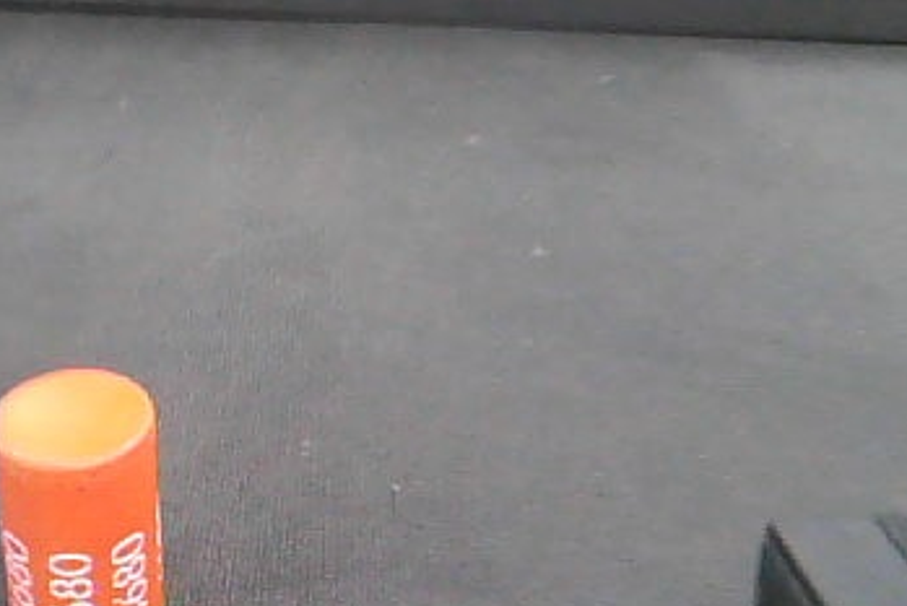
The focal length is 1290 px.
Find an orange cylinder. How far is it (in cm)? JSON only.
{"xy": [74, 433], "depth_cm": 35.3}
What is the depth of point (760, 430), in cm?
49.2
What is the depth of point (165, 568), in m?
0.418
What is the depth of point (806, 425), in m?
0.496
